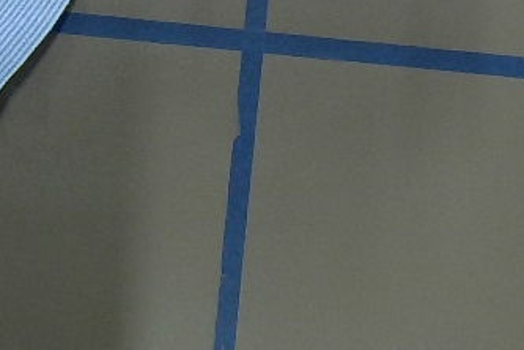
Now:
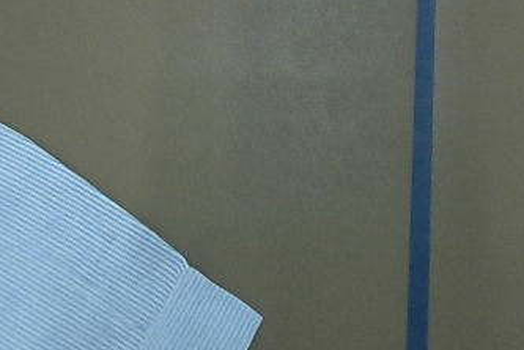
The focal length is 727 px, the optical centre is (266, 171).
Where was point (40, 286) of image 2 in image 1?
out of view
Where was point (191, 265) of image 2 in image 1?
out of view
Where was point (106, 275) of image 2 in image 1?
out of view
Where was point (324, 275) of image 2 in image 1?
out of view
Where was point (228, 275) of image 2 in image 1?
out of view
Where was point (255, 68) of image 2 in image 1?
out of view
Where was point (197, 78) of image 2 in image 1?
out of view
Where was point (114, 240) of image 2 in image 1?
out of view
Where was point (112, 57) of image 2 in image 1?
out of view
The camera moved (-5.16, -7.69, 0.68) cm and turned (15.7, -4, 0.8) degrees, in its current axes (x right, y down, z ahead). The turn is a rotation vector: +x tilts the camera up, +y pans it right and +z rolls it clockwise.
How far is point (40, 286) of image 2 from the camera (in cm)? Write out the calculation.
Match in image 1: out of view, so can't triangulate
Depth ~ 35.5 cm
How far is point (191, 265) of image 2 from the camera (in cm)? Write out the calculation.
Match in image 1: out of view, so can't triangulate
Depth ~ 35.6 cm
